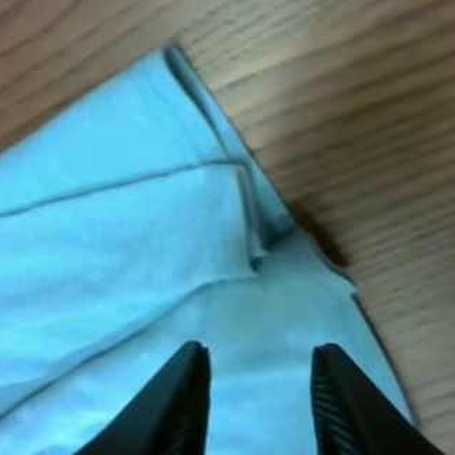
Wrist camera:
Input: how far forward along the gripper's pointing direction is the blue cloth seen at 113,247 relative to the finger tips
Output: 10.7cm.
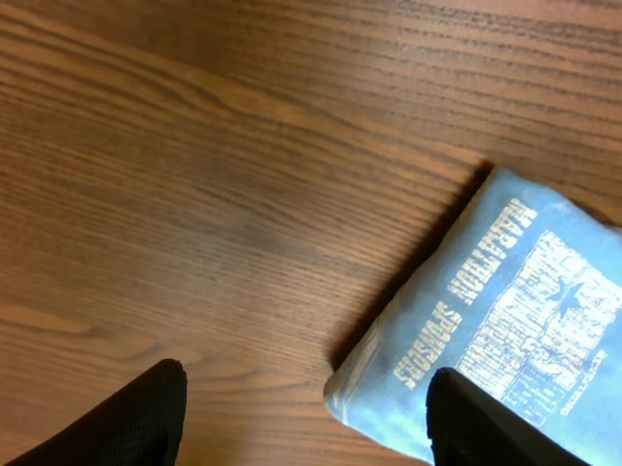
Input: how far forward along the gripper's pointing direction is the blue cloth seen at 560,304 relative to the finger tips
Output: 8.0cm.
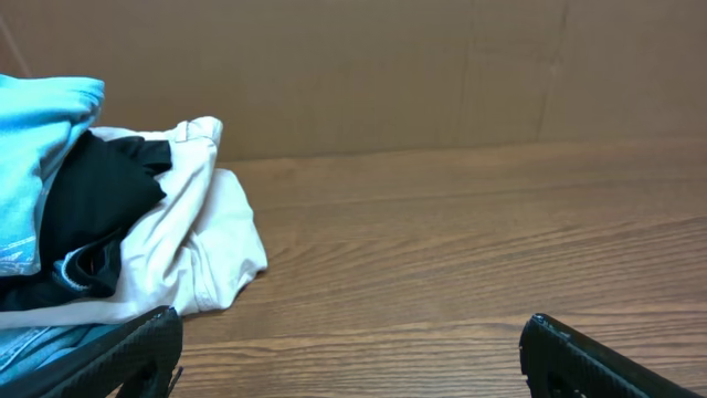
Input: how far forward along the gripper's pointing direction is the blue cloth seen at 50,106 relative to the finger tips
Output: 24.2cm.
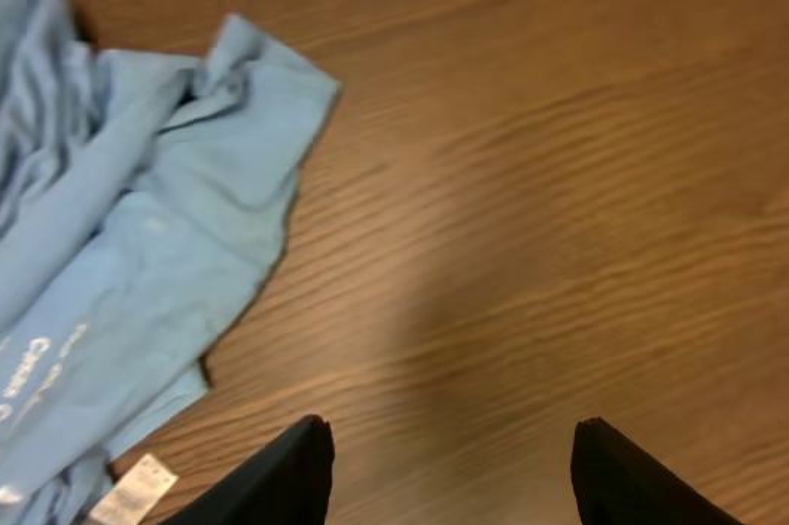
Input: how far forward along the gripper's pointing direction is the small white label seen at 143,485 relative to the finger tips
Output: 14.8cm.
